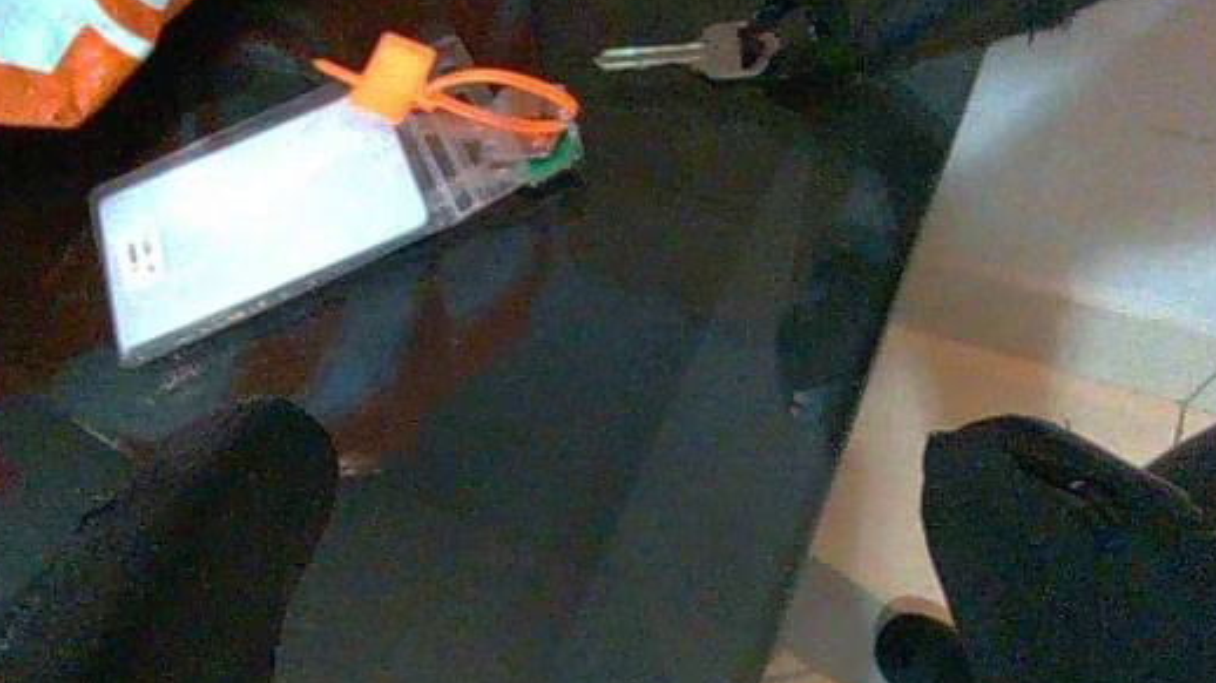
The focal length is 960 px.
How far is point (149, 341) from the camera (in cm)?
23.1
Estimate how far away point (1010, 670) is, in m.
0.08
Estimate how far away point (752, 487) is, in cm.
19.1
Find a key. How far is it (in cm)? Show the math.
Position in the image: (714, 57)
Opposite edges: (597, 64), (777, 46)
Span in the image = √((777 - 597)² + (64 - 46)²) = 181 px
Actual span ≈ 4.5 cm
Distance from the camera = focal length · actual span / span in the image = 960 · 4.5 / 181 = 23.9 cm
